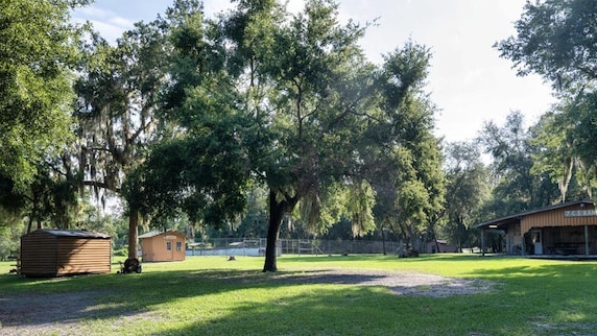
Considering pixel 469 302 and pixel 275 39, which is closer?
pixel 469 302

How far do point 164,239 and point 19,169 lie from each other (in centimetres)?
2820

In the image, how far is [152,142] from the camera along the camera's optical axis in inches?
854

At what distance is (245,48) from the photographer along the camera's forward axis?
20.0 meters

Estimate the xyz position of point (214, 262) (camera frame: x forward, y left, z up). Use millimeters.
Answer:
(34958, 5938, -6686)

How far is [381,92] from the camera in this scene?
17747 millimetres

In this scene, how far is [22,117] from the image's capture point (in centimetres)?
1037

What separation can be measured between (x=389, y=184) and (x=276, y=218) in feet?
17.0

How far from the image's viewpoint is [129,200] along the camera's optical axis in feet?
56.7

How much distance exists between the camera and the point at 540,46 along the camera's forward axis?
18.5 metres

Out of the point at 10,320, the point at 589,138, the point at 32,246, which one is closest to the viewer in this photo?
the point at 10,320

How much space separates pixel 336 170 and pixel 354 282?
383cm

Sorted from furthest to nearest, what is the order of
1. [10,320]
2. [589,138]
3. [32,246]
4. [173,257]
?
[173,257] > [32,246] > [589,138] > [10,320]

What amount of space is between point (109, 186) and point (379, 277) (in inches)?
541

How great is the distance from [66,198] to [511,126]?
3793cm

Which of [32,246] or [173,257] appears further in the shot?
[173,257]

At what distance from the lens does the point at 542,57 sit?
18.6 m

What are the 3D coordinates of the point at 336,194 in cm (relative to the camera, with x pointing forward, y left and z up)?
(2050, -159, -111)

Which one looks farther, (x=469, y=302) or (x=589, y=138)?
(x=589, y=138)

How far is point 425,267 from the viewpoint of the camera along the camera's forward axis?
21324 millimetres

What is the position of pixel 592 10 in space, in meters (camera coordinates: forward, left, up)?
(16.90, -10.19, 5.45)

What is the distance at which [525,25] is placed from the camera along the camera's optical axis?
1888cm

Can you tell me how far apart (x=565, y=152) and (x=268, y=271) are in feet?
45.1
